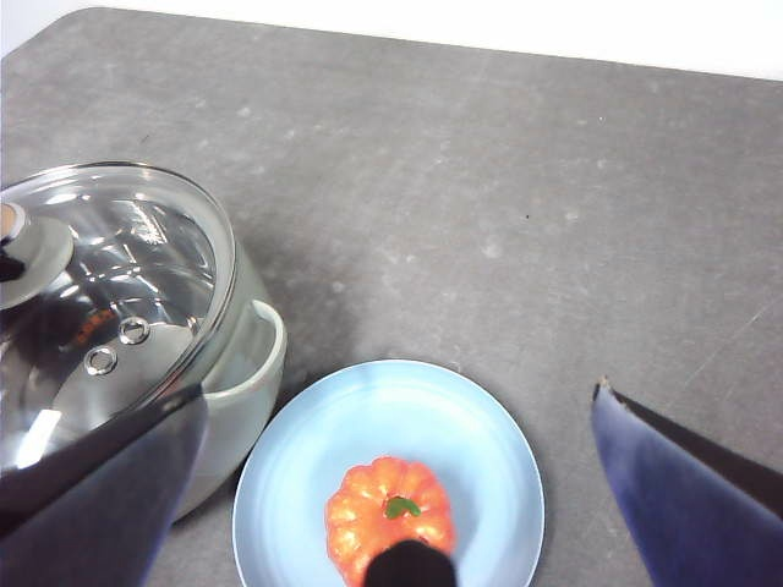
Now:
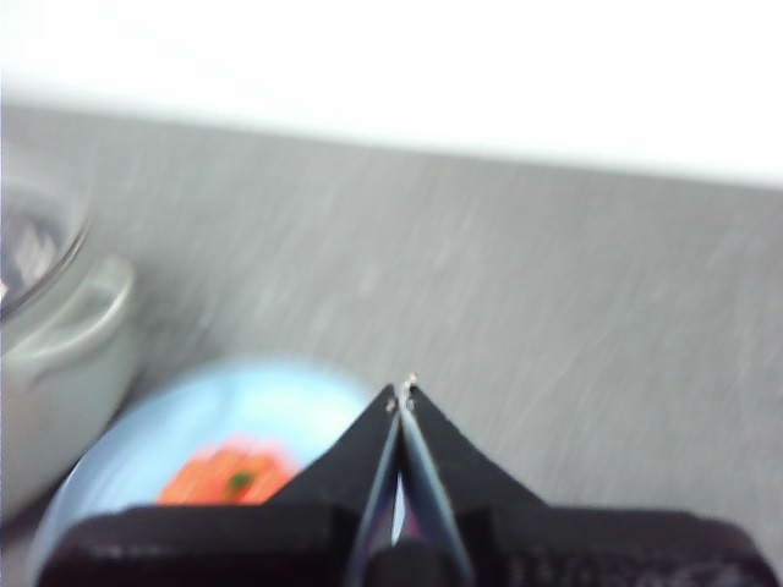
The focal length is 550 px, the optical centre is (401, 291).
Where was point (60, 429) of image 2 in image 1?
[236, 430]
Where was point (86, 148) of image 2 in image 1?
[195, 77]
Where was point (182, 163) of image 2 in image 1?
[291, 94]
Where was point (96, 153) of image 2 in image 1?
[206, 83]
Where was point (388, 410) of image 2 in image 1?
on the gripper
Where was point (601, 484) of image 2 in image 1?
hidden
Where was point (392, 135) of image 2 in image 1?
[508, 44]
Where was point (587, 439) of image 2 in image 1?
hidden
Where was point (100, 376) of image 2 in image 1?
[263, 381]
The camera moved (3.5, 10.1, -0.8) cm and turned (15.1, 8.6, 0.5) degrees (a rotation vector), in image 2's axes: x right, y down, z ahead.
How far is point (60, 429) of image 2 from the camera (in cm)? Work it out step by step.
Match in image 1: (236, 430)
Lens distortion: small
With the camera's turn undone = (236, 430) rotated by (-15.1, -8.6, -0.5) degrees = (117, 617)
Parallax in y = 617 - 429 = 188 px
Pixels from centre = 617 - 291 = 326 px
Depth = (focal length * move down - pixels from centre * move ahead) / parallax = (550 * 10.1 - 326 * (-0.8)) / 188 = (5555 - (-260.8)) / 188 = 5815.8 / 188 = 30.9 cm
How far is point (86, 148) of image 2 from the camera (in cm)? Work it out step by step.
Match in image 1: (195, 77)
Lens distortion: small
With the camera's turn undone = (195, 77) rotated by (-15.1, -8.6, -0.5) degrees = (110, 225)
Parallax in y = 225 - 148 = 77 px
Pixels from centre = 225 - 291 = -66 px
Depth = (focal length * move down - pixels from centre * move ahead) / parallax = (550 * 10.1 - (-66) * (-0.8)) / 77 = (5555 - 52.8) / 77 = 5502.2 / 77 = 71.5 cm
